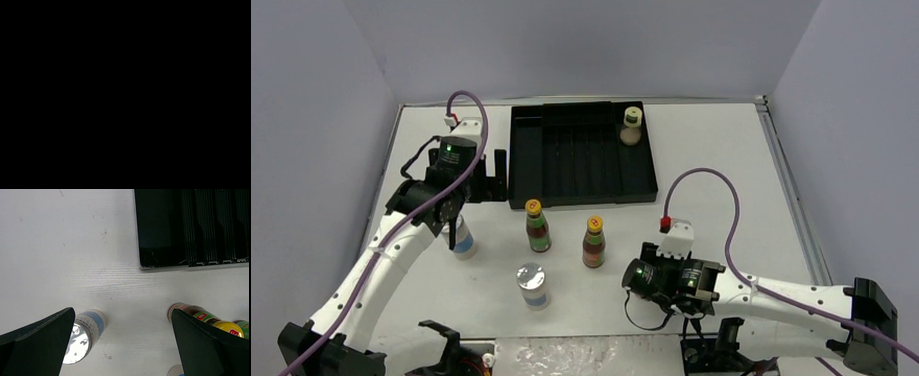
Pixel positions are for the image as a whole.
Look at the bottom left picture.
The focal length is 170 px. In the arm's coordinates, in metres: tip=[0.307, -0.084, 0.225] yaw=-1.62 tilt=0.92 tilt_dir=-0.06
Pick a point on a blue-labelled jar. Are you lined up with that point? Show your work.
Blue-labelled jar: at (82, 336)
Where the gripper would land if it went straight down: (125, 304)
Offset right in the picture ~ -0.054 m
Offset up in the picture ~ -0.039 m
Picture right, in the arm's axes = (cos(yaw), sin(yaw)) = (cos(-1.62), sin(-1.62)) = (-0.049, -0.999)
Picture up, in the arm's axes = (-sin(yaw), cos(yaw)) = (0.999, -0.049)
Move = offset right * picture right + offset up * picture up = -0.054 * (-0.049, -0.999) + (-0.039) * (0.999, -0.049) = (-0.036, 0.056) m
New position = tip + move = (0.307, -0.084) + (-0.036, 0.056) = (0.271, -0.028) m
Length of the move = sqrt((-0.036)**2 + 0.056**2) = 0.067 m
Lined up (within 0.02 m)? 0.067 >= 0.02, so no
